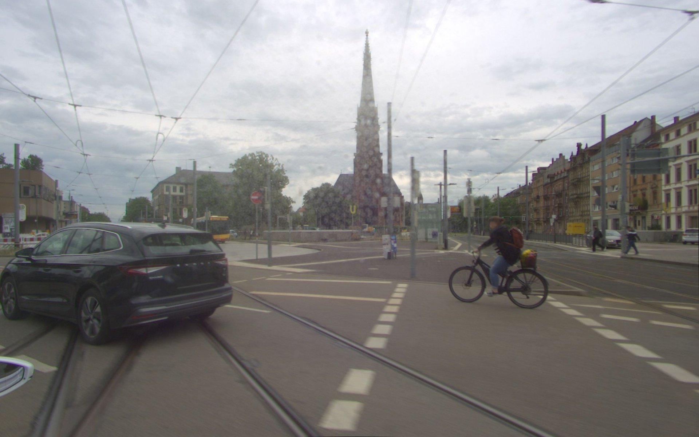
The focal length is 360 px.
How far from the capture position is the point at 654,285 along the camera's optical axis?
32.8ft

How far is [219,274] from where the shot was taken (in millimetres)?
5138

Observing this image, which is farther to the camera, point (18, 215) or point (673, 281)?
point (18, 215)

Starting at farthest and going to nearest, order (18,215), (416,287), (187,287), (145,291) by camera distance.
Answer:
1. (18,215)
2. (416,287)
3. (187,287)
4. (145,291)

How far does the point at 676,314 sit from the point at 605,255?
17.4m

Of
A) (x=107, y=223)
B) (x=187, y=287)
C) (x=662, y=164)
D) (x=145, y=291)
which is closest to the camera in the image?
(x=145, y=291)

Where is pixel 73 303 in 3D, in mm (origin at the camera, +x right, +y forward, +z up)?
(-3758, 4856, -1019)

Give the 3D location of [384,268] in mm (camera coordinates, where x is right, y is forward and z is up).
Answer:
(1422, 14856, -1739)

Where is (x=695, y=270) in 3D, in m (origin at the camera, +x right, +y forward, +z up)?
(13.25, 13.72, -1.68)

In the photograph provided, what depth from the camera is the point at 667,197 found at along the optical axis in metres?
56.6

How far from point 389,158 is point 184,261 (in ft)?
48.0

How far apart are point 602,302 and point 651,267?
10.7 meters

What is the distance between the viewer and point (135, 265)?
172 inches

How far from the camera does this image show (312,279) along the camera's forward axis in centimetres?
1095

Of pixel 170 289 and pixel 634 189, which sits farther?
pixel 634 189

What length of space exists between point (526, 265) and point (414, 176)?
5.24 metres

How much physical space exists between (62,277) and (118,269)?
132 cm

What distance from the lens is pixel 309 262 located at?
1716 cm

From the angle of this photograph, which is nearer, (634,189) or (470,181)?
(470,181)

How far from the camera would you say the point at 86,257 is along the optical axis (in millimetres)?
4985

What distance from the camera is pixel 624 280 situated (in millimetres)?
11051

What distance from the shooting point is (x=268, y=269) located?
45.2ft

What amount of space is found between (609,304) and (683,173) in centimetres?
6381
